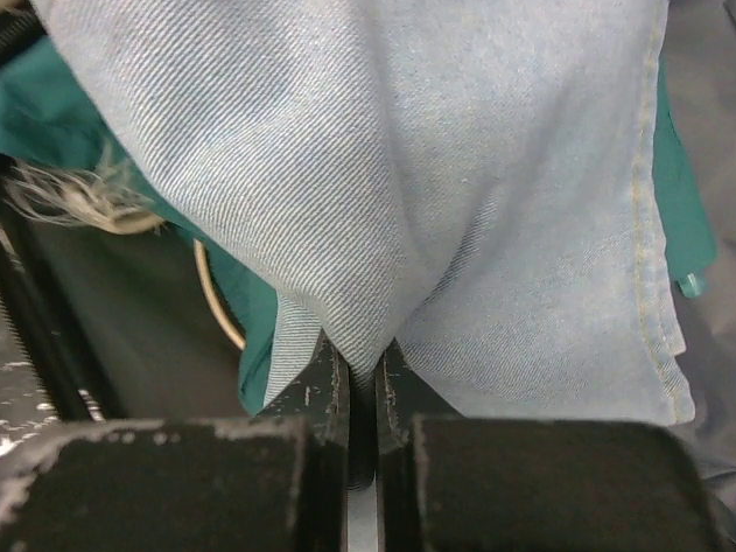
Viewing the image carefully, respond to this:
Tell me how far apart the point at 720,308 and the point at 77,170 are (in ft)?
1.31

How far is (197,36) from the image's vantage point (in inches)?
4.59

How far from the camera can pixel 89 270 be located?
19.5 centimetres

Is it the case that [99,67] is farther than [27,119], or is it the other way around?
[27,119]

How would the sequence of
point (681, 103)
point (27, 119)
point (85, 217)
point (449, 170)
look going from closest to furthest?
point (449, 170) → point (27, 119) → point (85, 217) → point (681, 103)

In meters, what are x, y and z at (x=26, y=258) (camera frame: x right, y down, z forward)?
(-0.128, -0.007, 0.171)

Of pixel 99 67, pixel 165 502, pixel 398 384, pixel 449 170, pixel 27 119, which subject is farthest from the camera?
pixel 27 119

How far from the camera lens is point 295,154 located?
0.12m

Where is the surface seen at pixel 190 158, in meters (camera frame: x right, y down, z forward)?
(-0.047, -0.031, 0.121)

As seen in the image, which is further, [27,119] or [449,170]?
[27,119]

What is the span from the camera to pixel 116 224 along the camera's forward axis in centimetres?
20.6

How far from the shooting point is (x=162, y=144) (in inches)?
4.72

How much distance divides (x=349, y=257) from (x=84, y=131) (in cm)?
14.4

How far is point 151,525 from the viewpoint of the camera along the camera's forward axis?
0.03 m

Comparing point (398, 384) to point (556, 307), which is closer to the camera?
point (398, 384)

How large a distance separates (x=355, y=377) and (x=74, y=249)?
14.5cm

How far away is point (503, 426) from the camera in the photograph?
0.03 meters

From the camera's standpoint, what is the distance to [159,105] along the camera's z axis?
4.63 inches

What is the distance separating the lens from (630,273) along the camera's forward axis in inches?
8.08

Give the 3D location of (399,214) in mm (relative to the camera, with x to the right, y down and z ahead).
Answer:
(9, -18, 134)

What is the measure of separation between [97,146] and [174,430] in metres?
0.21

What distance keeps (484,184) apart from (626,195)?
91 millimetres

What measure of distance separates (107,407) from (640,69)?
0.26 meters
